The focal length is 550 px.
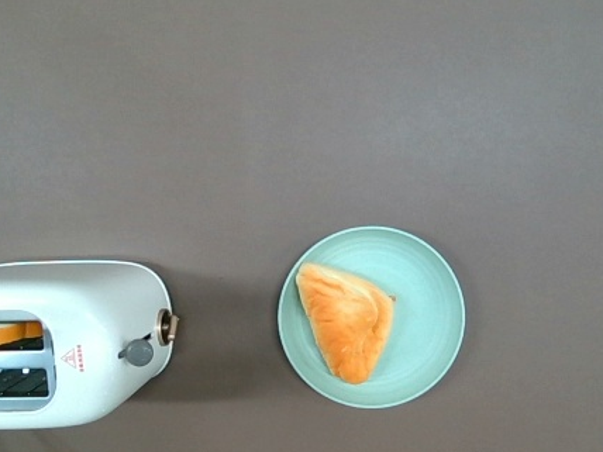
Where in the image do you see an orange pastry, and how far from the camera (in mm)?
(347, 320), 545 mm

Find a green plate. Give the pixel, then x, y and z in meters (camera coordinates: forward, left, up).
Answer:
(429, 354), at (0.574, -0.138, -0.139)

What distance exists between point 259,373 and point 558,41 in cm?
47.6

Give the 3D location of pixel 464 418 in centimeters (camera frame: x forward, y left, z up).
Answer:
(58.3, -18.2, -21.6)

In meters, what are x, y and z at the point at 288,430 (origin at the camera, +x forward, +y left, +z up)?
(0.603, 0.015, -0.233)

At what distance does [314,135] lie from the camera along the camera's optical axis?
58.7cm

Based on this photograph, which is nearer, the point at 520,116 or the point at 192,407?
the point at 520,116

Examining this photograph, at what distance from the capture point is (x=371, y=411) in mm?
593

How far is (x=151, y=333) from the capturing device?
53.9 centimetres

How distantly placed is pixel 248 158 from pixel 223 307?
0.545 ft

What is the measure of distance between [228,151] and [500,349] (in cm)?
36.7

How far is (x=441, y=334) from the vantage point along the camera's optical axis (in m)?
0.570

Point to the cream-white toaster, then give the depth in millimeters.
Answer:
(14, 344), 478 millimeters

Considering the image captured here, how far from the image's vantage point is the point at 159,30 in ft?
1.965

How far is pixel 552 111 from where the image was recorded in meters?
0.563

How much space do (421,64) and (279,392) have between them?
1.271ft

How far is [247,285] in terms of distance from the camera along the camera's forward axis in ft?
1.968

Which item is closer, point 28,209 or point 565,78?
point 565,78

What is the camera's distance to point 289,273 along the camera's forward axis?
58.8cm
